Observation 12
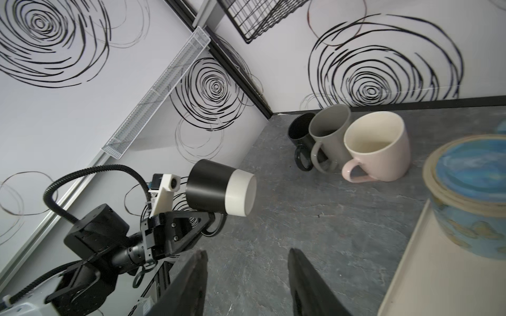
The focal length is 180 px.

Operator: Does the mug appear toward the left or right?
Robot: right
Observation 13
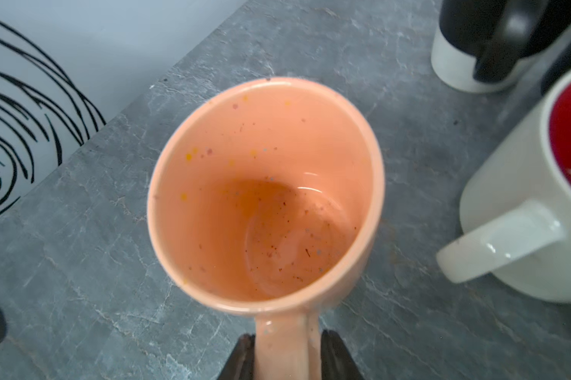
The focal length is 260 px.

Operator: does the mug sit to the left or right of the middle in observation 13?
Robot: right
